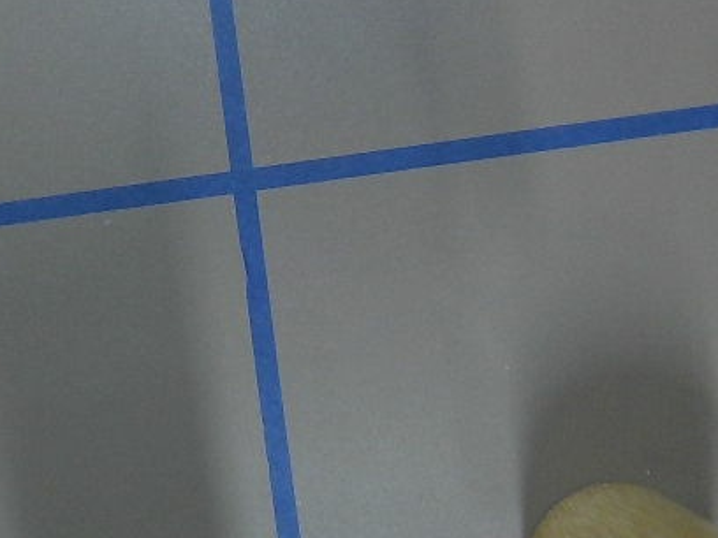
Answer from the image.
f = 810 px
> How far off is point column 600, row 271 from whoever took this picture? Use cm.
Approximately 35.5 cm.
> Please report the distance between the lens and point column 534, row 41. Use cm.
Approximately 35.6 cm.
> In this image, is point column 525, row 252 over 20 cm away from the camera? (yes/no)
Yes.
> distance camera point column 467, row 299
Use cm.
Approximately 35.4 cm.
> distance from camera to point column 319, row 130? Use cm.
Approximately 35.3 cm.
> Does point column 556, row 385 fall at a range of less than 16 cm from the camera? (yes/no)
No.
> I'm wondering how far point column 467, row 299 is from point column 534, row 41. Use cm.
Approximately 11.4 cm.
